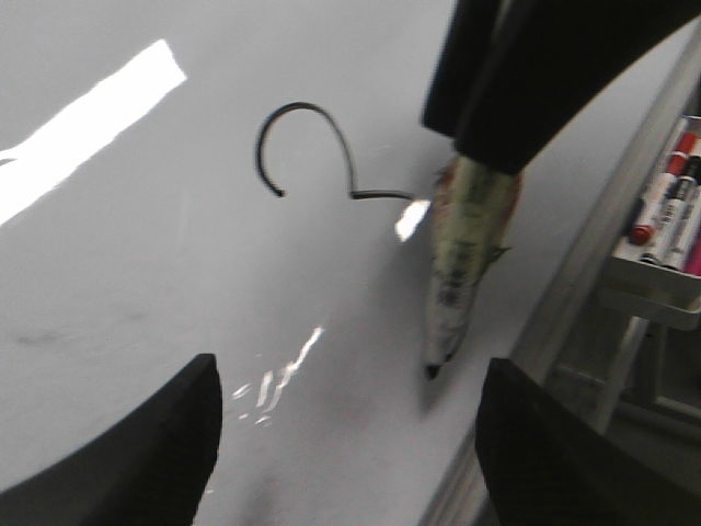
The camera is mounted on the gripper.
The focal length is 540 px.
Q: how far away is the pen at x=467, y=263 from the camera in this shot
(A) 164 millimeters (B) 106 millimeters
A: (A)
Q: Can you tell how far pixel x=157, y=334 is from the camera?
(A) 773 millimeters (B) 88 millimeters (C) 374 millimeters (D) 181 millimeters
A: (D)
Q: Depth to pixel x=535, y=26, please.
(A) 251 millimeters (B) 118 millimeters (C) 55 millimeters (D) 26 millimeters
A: (B)
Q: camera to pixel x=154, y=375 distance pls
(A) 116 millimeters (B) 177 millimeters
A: (B)
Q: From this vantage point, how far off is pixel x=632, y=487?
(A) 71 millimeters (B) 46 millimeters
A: (A)
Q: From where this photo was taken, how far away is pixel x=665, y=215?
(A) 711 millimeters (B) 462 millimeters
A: (B)
